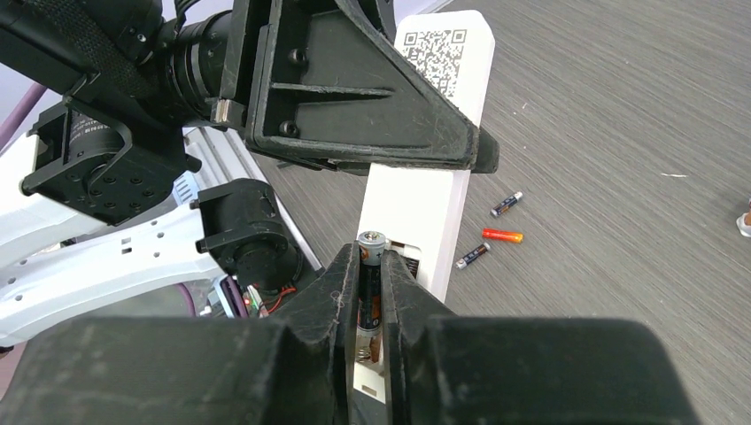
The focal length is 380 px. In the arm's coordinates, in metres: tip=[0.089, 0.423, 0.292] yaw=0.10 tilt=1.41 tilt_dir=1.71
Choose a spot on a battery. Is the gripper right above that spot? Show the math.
Battery: pixel (371, 239)
Where the gripper would land: (369, 257)
Offset right in the picture ≈ 0.004 m
Offset up in the picture ≈ 0.002 m
Picture right, in the arm's axes = (cos(yaw), sin(yaw)) = (cos(0.10), sin(0.10)) = (0.995, 0.100)
Picture up, in the arm's axes = (-sin(yaw), cos(yaw)) = (-0.100, 0.995)
Move = offset right × picture right + offset up × picture up = 0.004 × (0.995, 0.100) + 0.002 × (-0.100, 0.995) = (0.004, 0.002) m
Goal = tip + move = (0.089, 0.423) + (0.004, 0.002) = (0.093, 0.425) m
Length of the move = √(0.004² + 0.002²) = 0.004 m
Lined up (within 0.02 m)? 0.004 < 0.02, so yes
